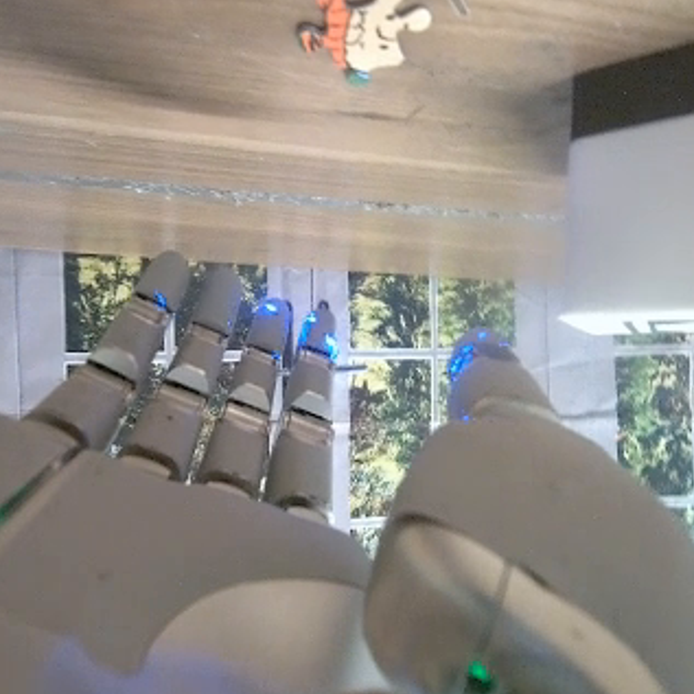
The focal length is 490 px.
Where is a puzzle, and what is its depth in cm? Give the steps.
Location: (364, 25)
Edges: (307, 50), (401, 3)
Span in the image = √((401 - 307)² + (50 - 3)²) = 105 px
Physical span ≈ 3.4 cm
Distance = focal length × physical span / span in the image = 490 × 3.4 / 105 = 15.9 cm
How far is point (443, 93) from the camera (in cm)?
19.5
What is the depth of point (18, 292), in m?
0.545
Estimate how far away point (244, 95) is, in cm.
20.1
